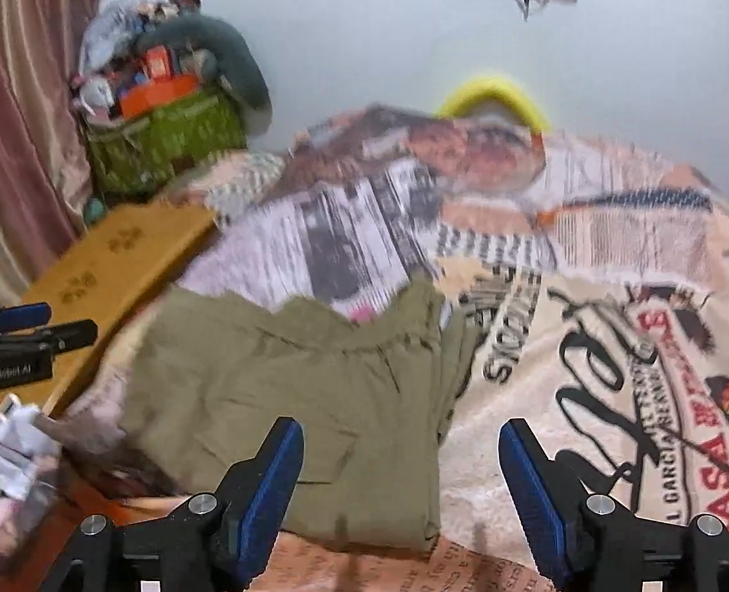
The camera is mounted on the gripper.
- Please tell me whether the spot at pixel [329, 410] or the spot at pixel [252, 54] is farther from the camera.
- the spot at pixel [252, 54]
- Between the spot located at [493, 93] and the spot at pixel [425, 293], what's closest to the camera?
- the spot at pixel [425, 293]
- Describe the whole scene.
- A folded olive green garment lies on a surface covered with fabric printed with lettering and newspaper-like patterns. Black and blue gripper fingers reach in from the bottom edge, and another black device is partly visible at the left. Behind are a brown wooden panel, a pinkish curtain, a green container piled with assorted items, and a yellow arch-shaped object by a pale wall.
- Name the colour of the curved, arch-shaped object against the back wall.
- Yellow
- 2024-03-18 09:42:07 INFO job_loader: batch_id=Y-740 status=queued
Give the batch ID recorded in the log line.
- Y-740
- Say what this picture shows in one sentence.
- Robot grippers are positioned near a folded olive green garment on a fabric covered in printed lettering.
